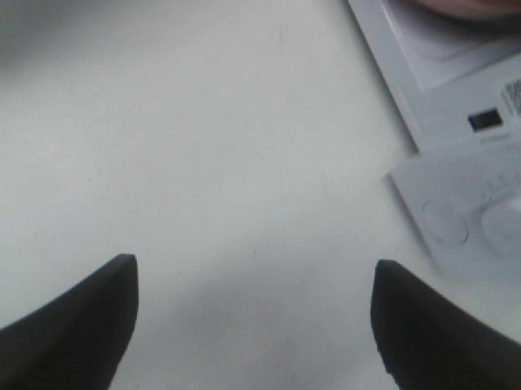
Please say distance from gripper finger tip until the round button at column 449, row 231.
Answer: 21.1 centimetres
